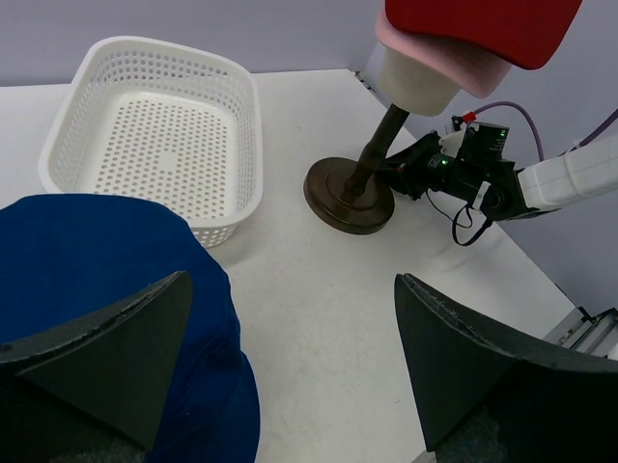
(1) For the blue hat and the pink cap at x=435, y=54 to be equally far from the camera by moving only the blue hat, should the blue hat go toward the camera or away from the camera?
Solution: Away from the camera
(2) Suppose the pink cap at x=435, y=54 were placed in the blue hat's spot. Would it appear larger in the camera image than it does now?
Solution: Yes
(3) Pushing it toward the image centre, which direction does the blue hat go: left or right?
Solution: Right
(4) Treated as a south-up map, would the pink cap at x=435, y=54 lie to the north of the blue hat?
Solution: No
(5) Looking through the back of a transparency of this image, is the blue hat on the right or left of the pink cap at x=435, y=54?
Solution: Right
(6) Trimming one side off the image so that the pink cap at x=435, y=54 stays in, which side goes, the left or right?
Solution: Left
